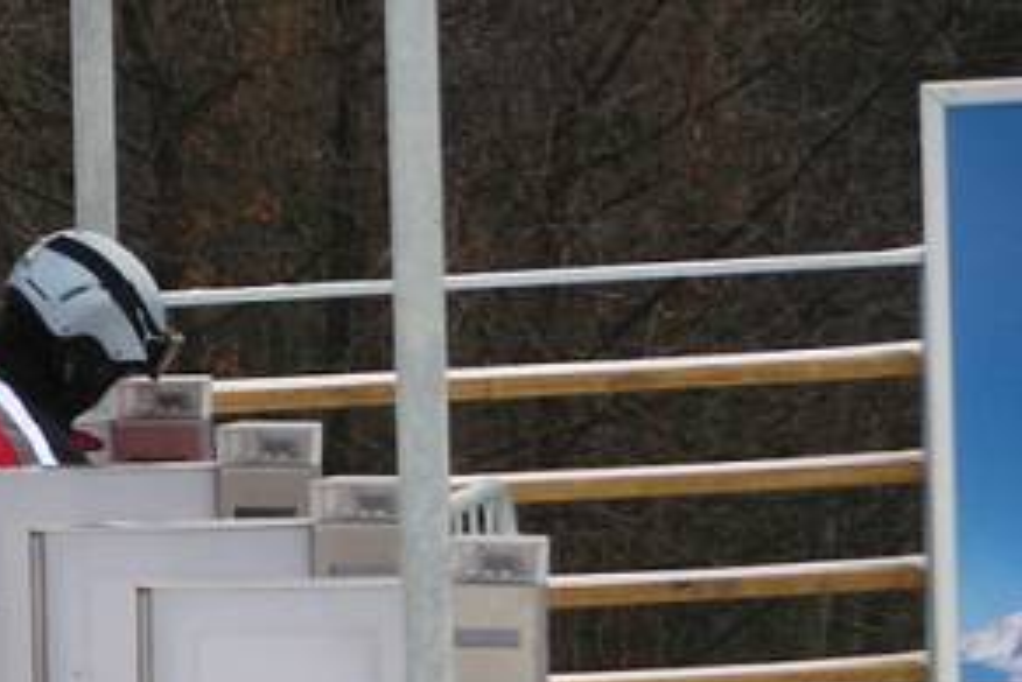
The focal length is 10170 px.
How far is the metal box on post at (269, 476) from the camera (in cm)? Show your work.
Endpoints: (215, 470), (322, 470)
Actual size ≈ 17.4 cm
Size in the image = 322 - 215 = 107 px
Distance from the camera = focal length · actual size / size in the image = 10170 · 17.4 / 107 = 1653.8 cm
